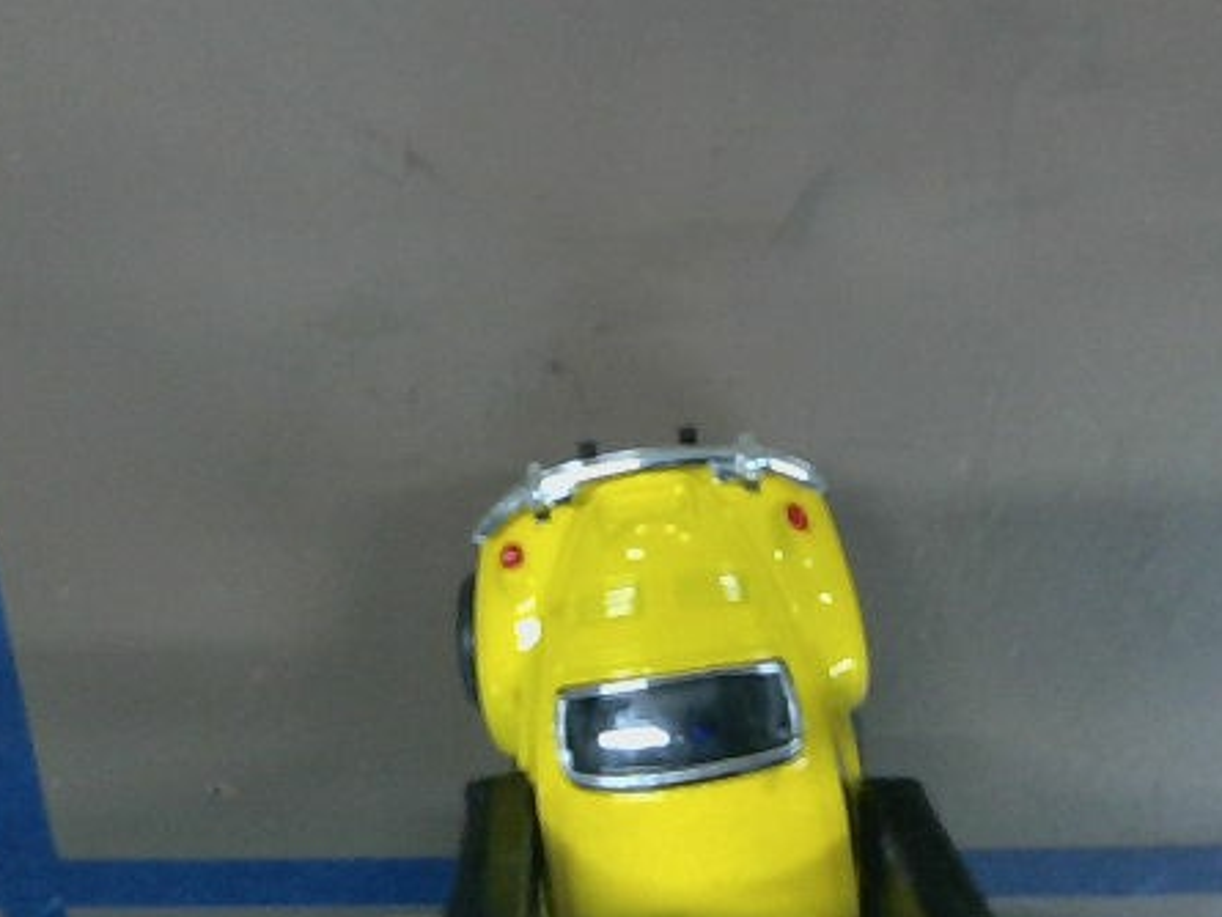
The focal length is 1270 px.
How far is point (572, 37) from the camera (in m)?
0.151
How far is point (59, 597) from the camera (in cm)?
18.1
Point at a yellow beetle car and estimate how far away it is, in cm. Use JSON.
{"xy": [665, 665], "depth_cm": 14.0}
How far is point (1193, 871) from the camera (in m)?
0.205
